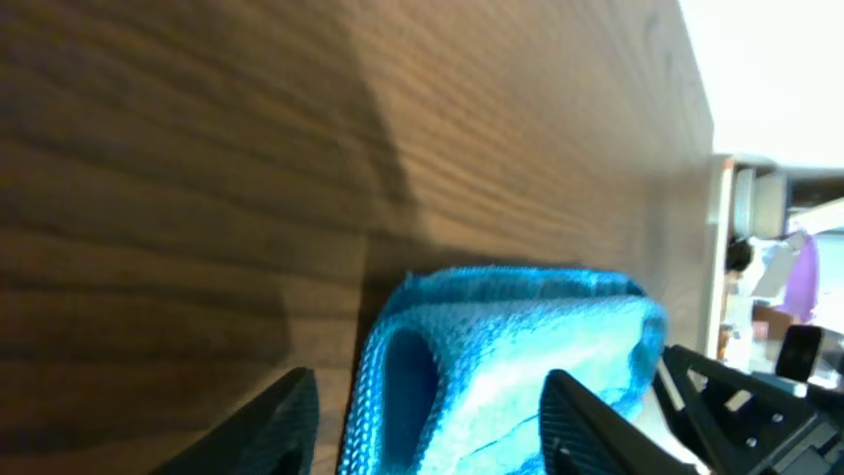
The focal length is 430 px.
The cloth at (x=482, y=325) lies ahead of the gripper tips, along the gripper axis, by 1.2 inches.
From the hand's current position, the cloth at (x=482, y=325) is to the right.
